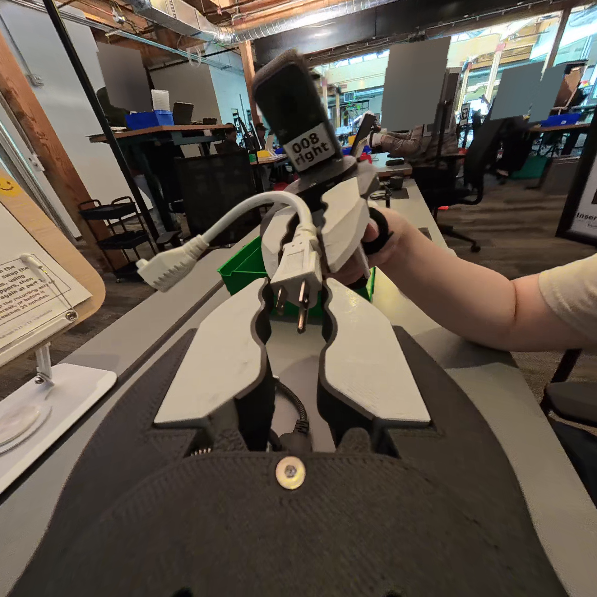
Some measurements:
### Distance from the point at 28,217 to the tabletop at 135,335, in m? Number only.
0.259

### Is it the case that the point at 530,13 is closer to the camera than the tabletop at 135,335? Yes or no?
no

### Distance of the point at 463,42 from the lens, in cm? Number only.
467.0

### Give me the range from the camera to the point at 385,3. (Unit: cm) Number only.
426.6

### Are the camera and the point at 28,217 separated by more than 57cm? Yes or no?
no

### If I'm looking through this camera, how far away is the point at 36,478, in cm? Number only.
29.5

